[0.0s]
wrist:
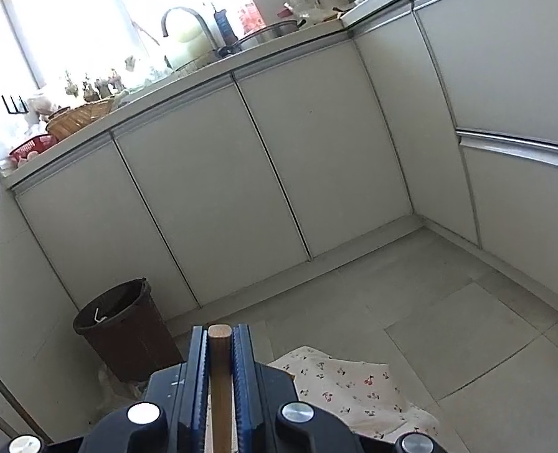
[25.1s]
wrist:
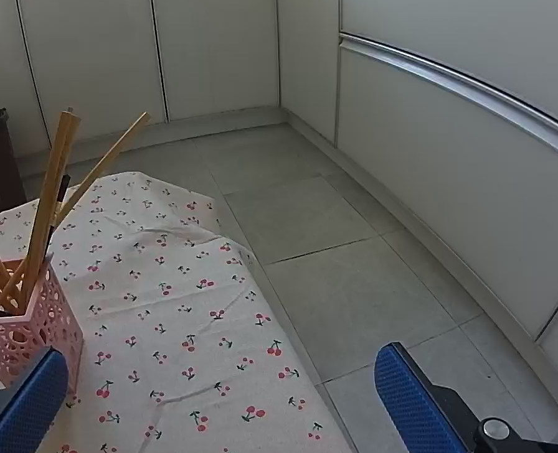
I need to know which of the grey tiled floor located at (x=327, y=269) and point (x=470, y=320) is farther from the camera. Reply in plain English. Of the grey tiled floor located at (x=327, y=269) and point (x=470, y=320), the one with the larger depth is the grey tiled floor located at (x=327, y=269).
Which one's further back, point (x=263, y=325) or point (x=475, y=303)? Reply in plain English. Of point (x=263, y=325) and point (x=475, y=303), the one farther from the camera is point (x=475, y=303).
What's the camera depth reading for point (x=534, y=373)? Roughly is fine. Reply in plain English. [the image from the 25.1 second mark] The camera is separated from point (x=534, y=373) by 57 cm.
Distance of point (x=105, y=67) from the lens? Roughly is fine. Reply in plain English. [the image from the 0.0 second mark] The depth of point (x=105, y=67) is 154 cm.
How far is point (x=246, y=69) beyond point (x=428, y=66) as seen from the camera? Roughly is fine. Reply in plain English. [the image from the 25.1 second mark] Taking point (x=428, y=66) as the reference, point (x=246, y=69) is farther away by 59 cm.
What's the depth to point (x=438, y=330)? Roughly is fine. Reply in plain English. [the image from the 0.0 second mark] From the lens, point (x=438, y=330) is about 87 cm away.
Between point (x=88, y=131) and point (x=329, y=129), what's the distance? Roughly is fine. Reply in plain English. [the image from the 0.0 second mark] The segment joining point (x=88, y=131) and point (x=329, y=129) has a length of 74 cm.
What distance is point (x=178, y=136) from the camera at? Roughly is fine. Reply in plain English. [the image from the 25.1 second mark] In camera coordinates, point (x=178, y=136) has a depth of 128 cm.
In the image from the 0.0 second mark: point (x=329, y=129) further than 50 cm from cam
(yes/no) yes
